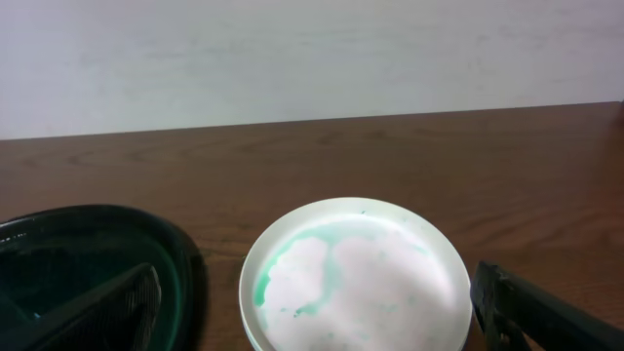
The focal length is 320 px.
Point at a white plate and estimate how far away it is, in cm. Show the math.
Position in the image: (356, 283)
Endpoints: (242, 274), (467, 274)
Size in the image = 467 − 242 = 225 px
Physical size ≈ 19.2 cm
Depth = focal length × physical size ÷ size in the image = 320 × 19.2 ÷ 225 = 27.3 cm
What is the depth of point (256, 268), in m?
0.29
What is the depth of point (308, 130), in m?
0.60
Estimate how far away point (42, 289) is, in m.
0.32
